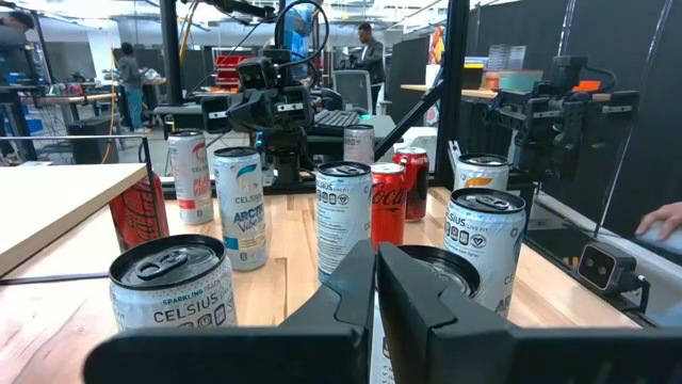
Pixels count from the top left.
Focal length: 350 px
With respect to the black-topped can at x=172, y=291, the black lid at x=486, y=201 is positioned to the right in the frame.
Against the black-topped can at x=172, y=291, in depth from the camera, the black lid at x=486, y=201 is farther.
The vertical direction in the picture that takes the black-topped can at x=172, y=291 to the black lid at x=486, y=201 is up.
